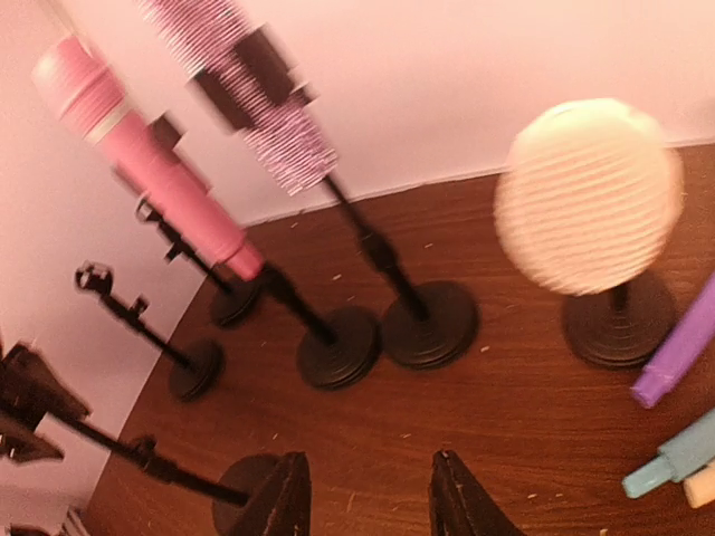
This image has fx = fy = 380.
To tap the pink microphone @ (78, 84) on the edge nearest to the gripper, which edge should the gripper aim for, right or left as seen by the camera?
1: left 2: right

2

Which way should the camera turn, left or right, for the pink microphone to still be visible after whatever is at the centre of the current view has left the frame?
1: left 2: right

1

